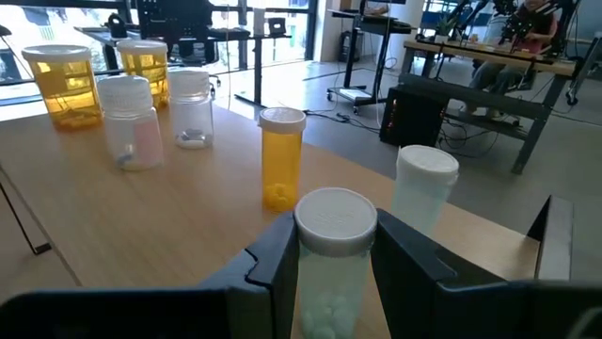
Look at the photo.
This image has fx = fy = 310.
What is the true 3D distance from point (121, 225) to the pale white-capped vial at (334, 254), in cm? No need to be exact.
14
What depth does the camera see the shelf at (180, 201) at, in cm? No need to be exact.
19
How far off is point (406, 106) from whoever took this picture, in cm? No need to be exact.
264
Need depth of point (319, 102) from the camera. Use cm. No need to be exact.
359
what is distance of point (361, 268) to the camera
Use cm. No need to be exact.
10
In three-dimensional space, how far apart are point (361, 268) and the shelf at (180, 201), in cm? No need to be exact.
13
Compared with point (91, 284), is the pale white-capped vial at (334, 254) farther from the camera?
No.
